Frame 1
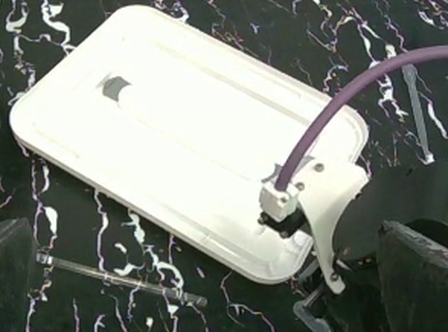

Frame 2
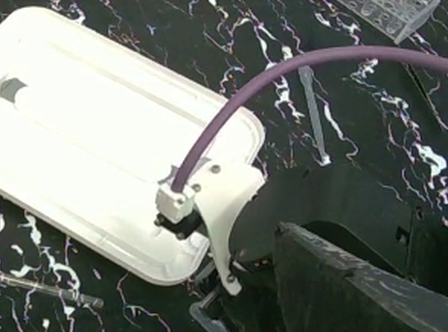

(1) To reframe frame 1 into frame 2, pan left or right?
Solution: right
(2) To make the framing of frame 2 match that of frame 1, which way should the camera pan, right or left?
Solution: left
